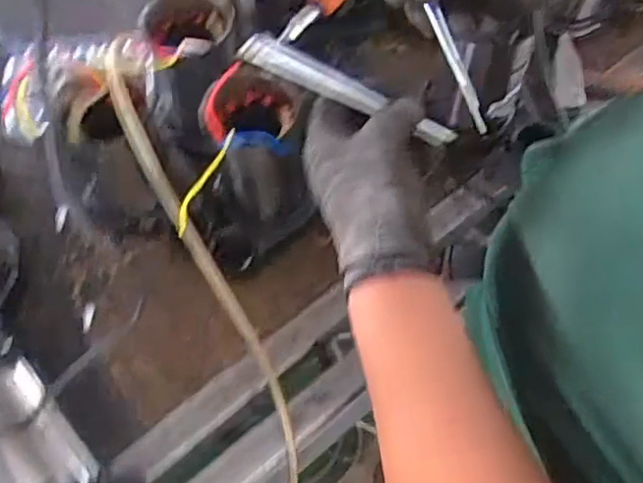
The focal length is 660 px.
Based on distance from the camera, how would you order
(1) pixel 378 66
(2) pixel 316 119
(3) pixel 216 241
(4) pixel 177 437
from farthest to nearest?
(1) pixel 378 66
(3) pixel 216 241
(4) pixel 177 437
(2) pixel 316 119

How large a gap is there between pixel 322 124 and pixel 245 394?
1.095 feet

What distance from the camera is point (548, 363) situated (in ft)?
1.328

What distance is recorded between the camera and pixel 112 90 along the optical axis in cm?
62.3

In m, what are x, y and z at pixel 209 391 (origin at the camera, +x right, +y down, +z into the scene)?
(-0.113, 0.151, 0.664)

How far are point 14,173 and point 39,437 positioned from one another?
35.2 centimetres

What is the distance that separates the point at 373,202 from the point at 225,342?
366mm

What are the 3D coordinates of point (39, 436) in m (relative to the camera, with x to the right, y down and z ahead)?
(-0.244, 0.168, 0.569)

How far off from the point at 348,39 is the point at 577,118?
30.2cm

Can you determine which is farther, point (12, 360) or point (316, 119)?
point (12, 360)

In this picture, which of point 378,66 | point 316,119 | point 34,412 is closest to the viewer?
point 316,119

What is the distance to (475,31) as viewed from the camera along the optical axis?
456mm

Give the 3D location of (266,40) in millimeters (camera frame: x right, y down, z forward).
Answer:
(-39, -143, 466)

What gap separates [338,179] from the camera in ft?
1.326

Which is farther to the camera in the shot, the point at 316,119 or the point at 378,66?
the point at 378,66

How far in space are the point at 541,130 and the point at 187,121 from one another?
1.385 feet

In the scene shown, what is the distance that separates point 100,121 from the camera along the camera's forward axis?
0.770 meters

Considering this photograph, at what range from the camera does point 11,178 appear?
78.5 cm

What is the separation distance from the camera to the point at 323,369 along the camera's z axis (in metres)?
0.689

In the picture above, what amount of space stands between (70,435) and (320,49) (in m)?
0.536

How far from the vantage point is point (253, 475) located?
64.4 cm

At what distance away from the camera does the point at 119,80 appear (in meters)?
0.625
